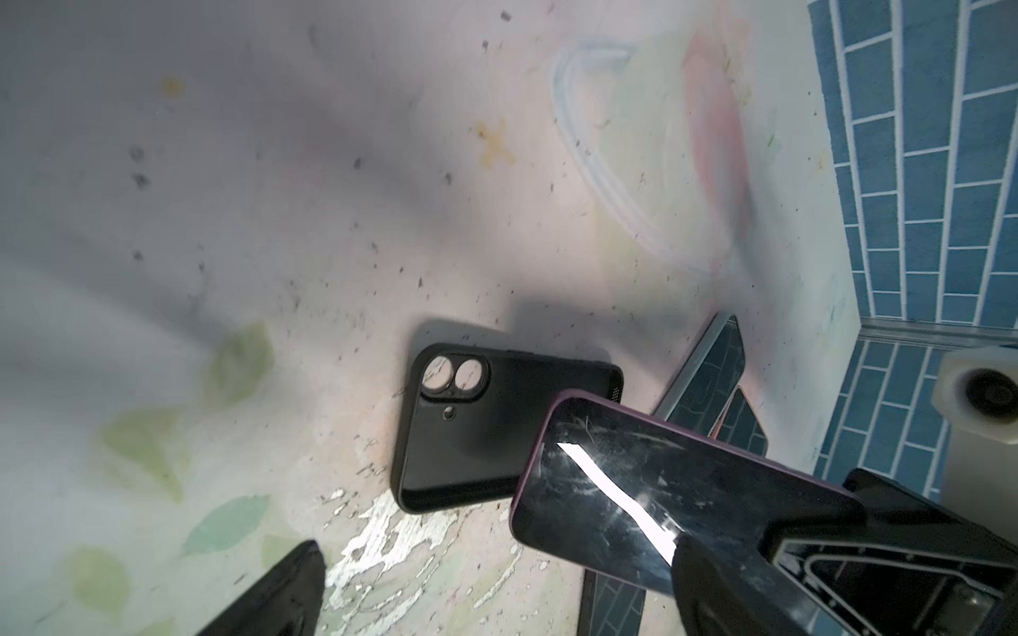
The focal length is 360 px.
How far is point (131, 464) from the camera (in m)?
0.109
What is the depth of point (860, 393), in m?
0.700
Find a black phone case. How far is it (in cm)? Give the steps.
Location: (461, 458)
Endpoints: (497, 498), (517, 351)
Size in the image = √((517 - 497)² + (498 - 351)²) = 148 px
Physical size ≈ 7.5 cm
Depth = focal length × physical size / size in the image = 360 × 7.5 / 148 = 18.2 cm
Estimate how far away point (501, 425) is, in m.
0.190
